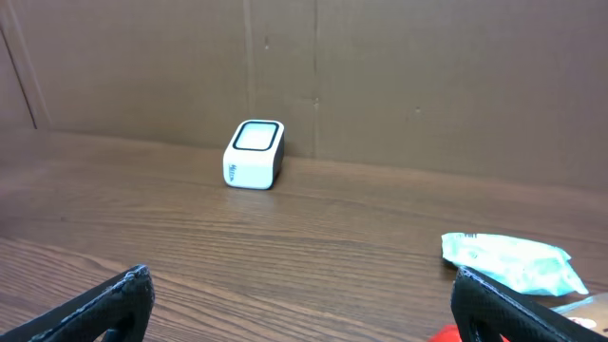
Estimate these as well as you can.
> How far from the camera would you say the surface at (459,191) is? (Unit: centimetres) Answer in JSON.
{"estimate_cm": 52.8}
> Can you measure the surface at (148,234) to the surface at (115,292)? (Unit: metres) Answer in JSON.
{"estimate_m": 0.391}
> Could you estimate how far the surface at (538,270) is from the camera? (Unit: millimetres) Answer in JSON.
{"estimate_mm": 317}
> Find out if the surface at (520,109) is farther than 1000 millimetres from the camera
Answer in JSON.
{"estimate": false}
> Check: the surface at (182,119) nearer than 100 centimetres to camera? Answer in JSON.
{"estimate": true}
